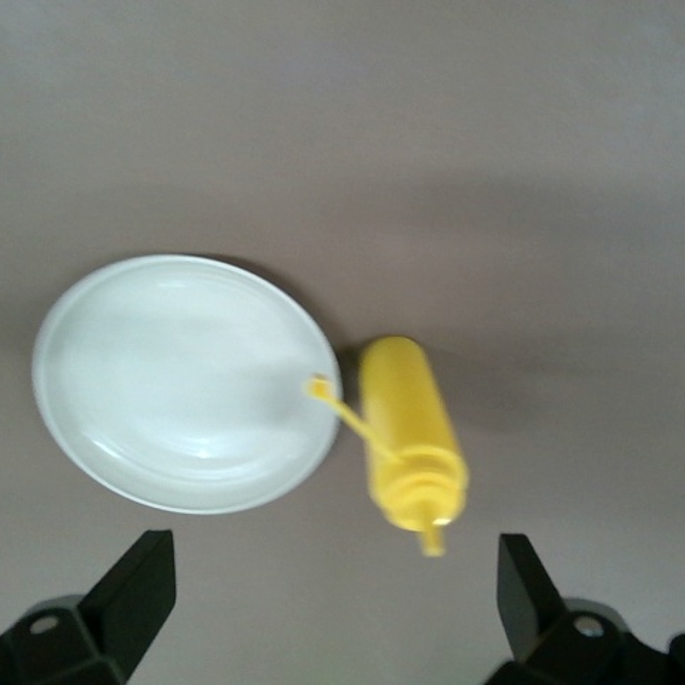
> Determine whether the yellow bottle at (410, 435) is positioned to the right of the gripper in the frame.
yes
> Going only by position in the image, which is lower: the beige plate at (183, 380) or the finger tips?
the finger tips
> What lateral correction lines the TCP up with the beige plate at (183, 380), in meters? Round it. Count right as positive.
-0.13
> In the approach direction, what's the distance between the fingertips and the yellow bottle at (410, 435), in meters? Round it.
0.13
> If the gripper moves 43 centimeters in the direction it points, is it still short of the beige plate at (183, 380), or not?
no
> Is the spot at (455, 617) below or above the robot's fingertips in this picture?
below
